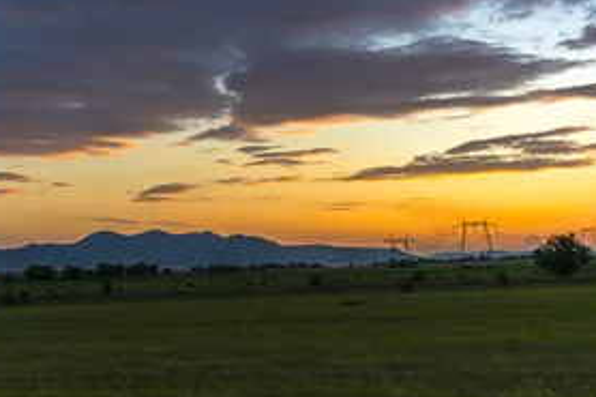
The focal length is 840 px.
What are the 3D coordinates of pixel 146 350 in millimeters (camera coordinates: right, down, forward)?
(-4036, 4045, 22247)

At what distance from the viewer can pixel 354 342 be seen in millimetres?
24059

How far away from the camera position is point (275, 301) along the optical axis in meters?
73.5

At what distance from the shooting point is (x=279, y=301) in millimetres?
72799

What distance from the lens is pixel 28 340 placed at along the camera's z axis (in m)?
28.9

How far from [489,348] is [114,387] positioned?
969 centimetres

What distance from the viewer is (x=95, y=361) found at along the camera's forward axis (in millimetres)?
18884

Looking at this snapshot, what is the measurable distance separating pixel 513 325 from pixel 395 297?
4635cm

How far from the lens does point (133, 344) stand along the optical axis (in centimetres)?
2531

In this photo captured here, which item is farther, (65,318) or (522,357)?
(65,318)

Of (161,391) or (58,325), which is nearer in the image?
(161,391)

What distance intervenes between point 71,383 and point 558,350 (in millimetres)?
10644

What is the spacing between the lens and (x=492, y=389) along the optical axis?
1268 cm

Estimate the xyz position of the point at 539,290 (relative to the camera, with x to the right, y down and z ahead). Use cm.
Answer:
(2107, 810, 7800)

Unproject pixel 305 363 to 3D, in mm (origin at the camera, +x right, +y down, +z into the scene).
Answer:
(109, 3366, 17511)

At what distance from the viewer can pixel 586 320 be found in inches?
1227

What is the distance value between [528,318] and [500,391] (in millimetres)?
23125

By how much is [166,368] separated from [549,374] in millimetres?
7089

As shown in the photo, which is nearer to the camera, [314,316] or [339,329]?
[339,329]

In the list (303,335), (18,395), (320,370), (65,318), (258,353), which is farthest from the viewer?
(65,318)

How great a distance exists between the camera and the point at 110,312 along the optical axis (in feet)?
195

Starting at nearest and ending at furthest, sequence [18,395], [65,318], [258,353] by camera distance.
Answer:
[18,395] < [258,353] < [65,318]

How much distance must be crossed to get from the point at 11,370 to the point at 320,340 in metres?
10.6
